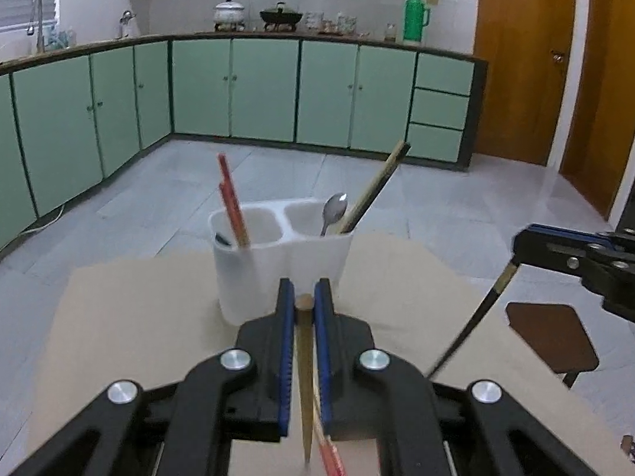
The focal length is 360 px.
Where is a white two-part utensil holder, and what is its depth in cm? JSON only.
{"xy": [286, 245], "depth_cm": 35.2}
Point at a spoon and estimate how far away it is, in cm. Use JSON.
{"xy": [335, 206], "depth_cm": 40.4}
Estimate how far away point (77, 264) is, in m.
1.20
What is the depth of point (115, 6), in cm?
221.8
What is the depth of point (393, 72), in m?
2.09
